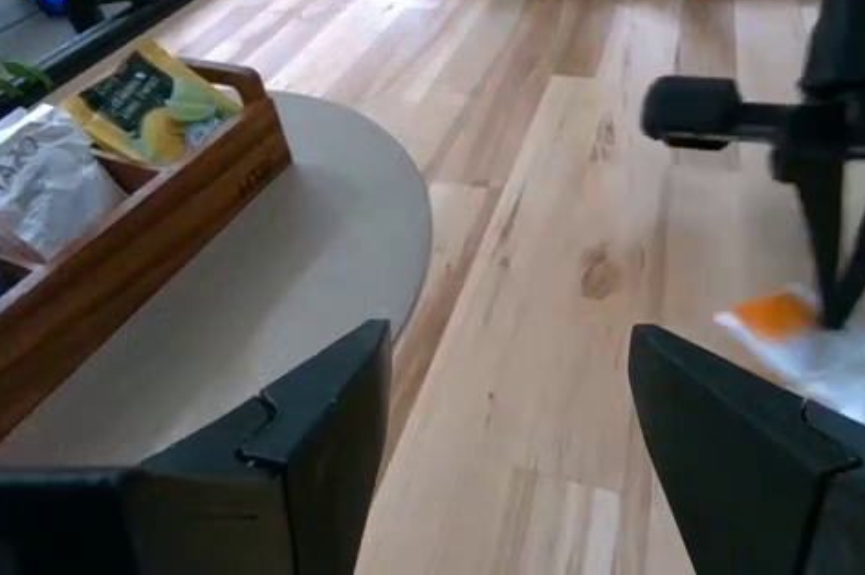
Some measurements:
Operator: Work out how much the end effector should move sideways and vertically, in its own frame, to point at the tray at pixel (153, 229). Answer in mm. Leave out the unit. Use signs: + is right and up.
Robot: -171, -38
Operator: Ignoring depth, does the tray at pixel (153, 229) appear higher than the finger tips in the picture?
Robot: yes
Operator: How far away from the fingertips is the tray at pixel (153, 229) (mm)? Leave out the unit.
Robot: 258
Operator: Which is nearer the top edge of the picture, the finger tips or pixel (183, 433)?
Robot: the finger tips
